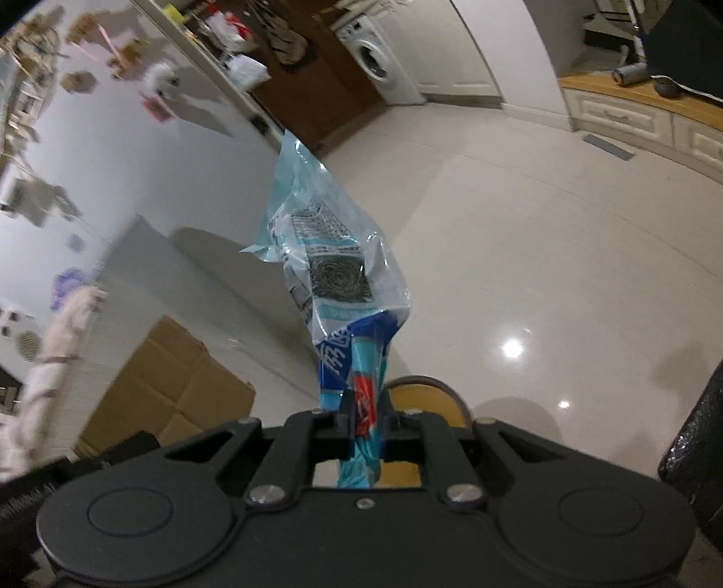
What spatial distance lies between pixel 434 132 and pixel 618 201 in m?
1.24

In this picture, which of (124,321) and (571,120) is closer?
(124,321)

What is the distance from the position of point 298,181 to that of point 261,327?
84.5 centimetres

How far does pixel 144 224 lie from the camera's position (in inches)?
29.57

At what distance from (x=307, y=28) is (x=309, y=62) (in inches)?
13.64

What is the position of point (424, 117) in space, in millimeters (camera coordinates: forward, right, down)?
(1954, 375, -1315)

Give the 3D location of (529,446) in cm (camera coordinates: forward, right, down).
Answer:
(7.5, 4.2, 3.4)

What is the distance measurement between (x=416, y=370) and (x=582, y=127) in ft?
3.94

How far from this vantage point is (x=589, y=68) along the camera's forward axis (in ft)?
2.72

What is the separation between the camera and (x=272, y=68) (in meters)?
2.21

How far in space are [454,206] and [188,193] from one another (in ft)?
3.13

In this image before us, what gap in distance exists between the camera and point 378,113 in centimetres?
253.8

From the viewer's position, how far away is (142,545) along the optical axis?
35 mm

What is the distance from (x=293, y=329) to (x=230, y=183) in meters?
0.58

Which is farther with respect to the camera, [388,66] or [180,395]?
[388,66]

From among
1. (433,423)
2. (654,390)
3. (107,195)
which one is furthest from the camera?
(107,195)

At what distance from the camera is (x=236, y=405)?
23.4cm

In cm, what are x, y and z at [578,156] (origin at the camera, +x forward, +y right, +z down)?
(99.3, 79.7, -59.8)

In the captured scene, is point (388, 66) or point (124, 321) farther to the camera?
point (388, 66)

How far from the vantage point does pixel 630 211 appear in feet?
2.48

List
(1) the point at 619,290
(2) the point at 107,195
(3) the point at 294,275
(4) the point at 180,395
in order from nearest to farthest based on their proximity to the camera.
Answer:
(3) the point at 294,275
(4) the point at 180,395
(1) the point at 619,290
(2) the point at 107,195

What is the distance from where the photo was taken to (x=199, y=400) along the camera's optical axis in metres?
0.21

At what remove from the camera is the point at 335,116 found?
2.65m
